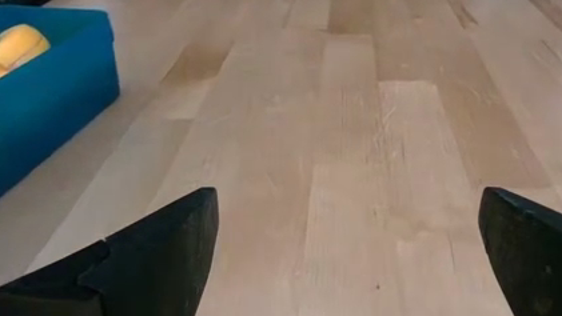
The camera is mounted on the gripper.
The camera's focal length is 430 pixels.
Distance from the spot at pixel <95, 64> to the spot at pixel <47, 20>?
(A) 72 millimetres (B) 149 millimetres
(A) 72 millimetres
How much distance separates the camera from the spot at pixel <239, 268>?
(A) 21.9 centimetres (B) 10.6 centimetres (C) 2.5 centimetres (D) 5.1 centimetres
(A) 21.9 centimetres
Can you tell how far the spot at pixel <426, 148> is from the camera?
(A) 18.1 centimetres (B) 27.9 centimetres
(B) 27.9 centimetres
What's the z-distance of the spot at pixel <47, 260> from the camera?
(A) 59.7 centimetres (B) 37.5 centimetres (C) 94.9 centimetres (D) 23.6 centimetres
(D) 23.6 centimetres
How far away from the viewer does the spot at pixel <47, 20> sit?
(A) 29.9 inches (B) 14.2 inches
(B) 14.2 inches
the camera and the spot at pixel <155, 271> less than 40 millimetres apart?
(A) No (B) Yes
(A) No
